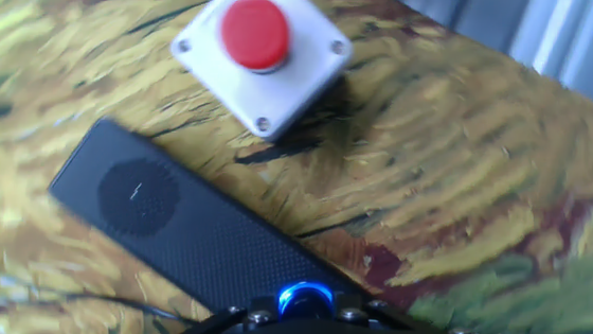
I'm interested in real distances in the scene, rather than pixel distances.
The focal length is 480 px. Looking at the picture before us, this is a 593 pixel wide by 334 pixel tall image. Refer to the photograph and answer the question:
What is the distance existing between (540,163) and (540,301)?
9.0 centimetres

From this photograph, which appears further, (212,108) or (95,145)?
(212,108)

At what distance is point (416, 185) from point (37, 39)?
0.881 feet

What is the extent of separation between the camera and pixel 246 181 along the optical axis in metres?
0.32

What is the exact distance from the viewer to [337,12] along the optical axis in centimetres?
31.7

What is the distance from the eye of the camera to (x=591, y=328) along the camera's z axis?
0.30 m

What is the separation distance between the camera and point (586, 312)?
1.002ft

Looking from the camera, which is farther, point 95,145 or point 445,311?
point 445,311

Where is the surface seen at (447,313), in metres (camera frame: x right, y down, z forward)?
(0.099, 0.096, 0.310)

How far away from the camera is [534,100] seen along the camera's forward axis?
1.020ft

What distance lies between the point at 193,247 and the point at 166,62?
0.428 ft

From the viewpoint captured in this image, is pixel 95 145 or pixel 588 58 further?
pixel 588 58

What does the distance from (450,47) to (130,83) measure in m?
0.21

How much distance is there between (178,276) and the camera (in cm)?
26.5

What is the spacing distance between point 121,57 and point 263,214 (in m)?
0.14

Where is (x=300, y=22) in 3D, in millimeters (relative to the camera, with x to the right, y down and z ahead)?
(2, -75, 251)

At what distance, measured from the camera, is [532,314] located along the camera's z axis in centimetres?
30.7

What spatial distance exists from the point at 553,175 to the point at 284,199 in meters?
0.18

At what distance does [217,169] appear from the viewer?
0.32 metres

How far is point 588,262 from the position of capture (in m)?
0.31

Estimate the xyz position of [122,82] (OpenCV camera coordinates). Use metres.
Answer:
(-0.115, -0.056, 0.323)
